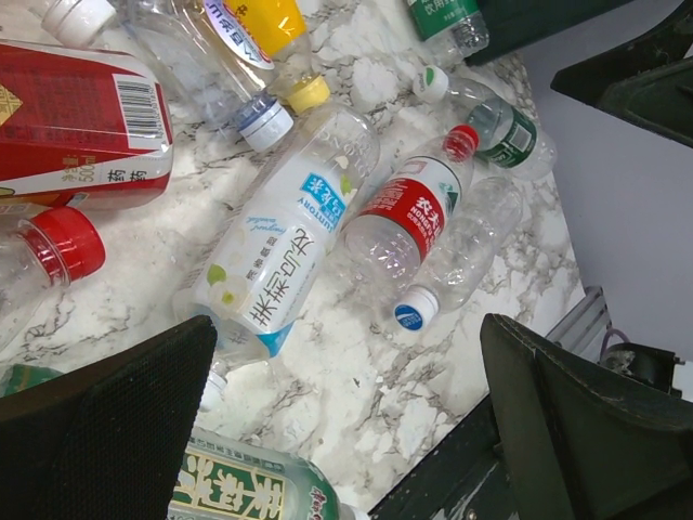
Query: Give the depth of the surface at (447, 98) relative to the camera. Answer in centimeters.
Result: about 53.2 cm
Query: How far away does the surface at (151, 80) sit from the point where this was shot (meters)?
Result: about 0.216 m
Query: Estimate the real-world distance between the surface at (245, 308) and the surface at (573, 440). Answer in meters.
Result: about 0.178 m
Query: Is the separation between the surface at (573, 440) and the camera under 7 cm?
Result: no
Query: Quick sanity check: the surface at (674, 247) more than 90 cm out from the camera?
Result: no
